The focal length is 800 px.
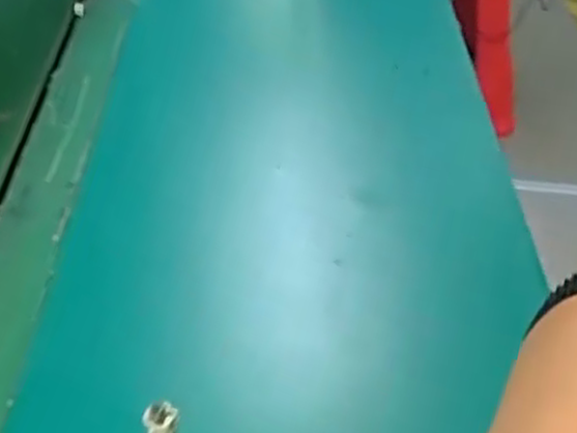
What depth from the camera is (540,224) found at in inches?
41.73

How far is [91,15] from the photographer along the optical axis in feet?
2.541

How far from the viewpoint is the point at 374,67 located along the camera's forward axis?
675mm

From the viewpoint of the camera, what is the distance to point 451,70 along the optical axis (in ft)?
2.136

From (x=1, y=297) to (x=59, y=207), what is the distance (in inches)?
3.22

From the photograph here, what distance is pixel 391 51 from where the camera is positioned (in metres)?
0.679

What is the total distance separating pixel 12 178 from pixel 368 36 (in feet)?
1.050

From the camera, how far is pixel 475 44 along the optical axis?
1.777 m

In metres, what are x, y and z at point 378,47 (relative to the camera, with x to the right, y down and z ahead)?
(0.077, -0.145, 0.679)

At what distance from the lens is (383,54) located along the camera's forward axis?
67.8 cm

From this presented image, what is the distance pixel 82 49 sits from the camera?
711mm

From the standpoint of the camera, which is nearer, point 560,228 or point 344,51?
point 344,51

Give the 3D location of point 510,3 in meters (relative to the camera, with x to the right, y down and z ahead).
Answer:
(0.466, -0.447, 1.660)

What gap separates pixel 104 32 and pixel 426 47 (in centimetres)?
29.9

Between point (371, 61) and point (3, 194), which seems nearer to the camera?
point (3, 194)

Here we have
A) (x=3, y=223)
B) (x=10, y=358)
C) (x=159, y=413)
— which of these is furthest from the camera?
(x=3, y=223)

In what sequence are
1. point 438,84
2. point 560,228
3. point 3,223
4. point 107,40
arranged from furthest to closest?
point 560,228, point 107,40, point 438,84, point 3,223

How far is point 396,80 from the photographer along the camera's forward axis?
669 mm

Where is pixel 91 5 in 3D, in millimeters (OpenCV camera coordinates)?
(-195, -209, 792)

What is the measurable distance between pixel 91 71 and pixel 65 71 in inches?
0.90

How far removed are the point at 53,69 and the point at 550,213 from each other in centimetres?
67.2

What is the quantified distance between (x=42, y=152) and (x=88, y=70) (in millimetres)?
123

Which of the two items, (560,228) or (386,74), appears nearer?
(386,74)
